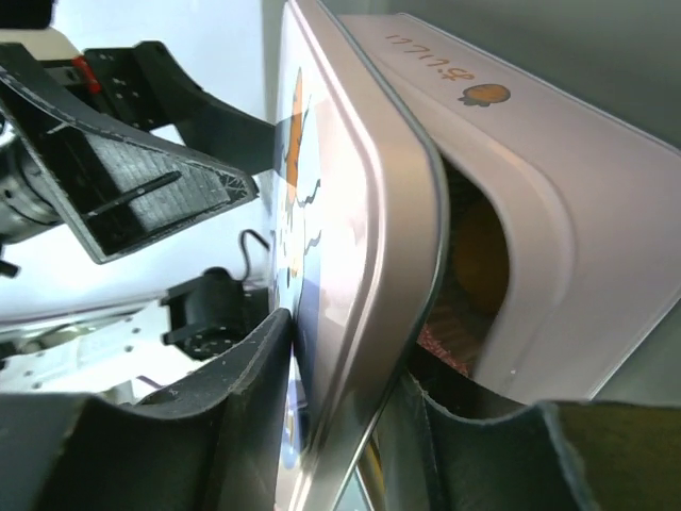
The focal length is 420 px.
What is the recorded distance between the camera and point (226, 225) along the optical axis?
771 mm

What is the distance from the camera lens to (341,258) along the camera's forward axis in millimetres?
91

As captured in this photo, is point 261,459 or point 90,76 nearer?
point 261,459

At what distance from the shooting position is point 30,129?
179mm

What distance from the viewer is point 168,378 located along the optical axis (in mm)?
454

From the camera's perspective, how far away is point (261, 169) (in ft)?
0.912

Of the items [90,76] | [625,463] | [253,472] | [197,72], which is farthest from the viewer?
[197,72]

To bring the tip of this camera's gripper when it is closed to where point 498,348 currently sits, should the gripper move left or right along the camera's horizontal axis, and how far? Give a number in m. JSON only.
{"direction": "right", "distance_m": 0.039}

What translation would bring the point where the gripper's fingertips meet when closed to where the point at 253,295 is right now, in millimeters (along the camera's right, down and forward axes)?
(-93, 20, 318)

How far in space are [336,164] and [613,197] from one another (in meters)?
0.060

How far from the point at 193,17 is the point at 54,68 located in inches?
15.29

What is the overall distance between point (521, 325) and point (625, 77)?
2.83 inches

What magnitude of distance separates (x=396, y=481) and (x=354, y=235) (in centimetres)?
5.3

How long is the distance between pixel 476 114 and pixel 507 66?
45 millimetres

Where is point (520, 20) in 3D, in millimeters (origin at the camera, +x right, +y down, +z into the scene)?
(58, -77, 133)

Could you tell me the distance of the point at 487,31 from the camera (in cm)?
14.8

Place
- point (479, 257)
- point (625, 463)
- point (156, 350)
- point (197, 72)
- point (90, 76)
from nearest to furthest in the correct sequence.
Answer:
point (625, 463) → point (479, 257) → point (90, 76) → point (156, 350) → point (197, 72)

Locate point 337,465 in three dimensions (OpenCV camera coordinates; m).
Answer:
(-0.001, 0.053, 0.106)

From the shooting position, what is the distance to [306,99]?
137mm

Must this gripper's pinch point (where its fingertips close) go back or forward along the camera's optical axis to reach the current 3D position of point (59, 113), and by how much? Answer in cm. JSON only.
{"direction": "forward", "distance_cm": 2.7}

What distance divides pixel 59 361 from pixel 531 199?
48.9 centimetres

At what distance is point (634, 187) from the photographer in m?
0.090

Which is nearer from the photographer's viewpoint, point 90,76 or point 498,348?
point 498,348

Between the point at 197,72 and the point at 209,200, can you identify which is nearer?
the point at 209,200

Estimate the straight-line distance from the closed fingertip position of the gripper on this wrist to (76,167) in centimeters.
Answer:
14.2

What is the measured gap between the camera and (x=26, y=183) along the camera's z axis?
0.769ft

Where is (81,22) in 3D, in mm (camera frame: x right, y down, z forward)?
(-316, -288, 502)
